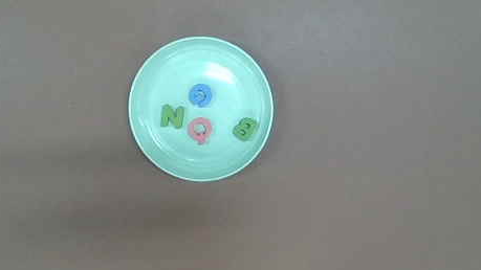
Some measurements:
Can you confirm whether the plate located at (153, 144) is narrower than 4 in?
no

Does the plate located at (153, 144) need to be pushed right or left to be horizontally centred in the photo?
right

